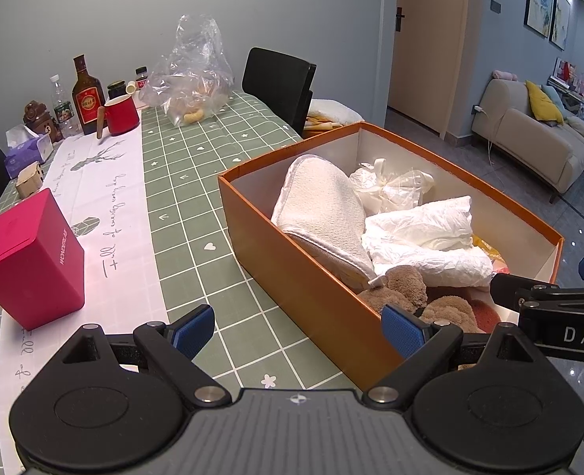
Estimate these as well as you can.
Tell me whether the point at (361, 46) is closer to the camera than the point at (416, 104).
Yes.
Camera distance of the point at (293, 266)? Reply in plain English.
Approximately 22.5 cm.
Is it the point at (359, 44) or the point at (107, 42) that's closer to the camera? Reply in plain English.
The nearer one is the point at (107, 42).
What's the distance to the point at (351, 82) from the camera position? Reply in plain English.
127.6 cm.
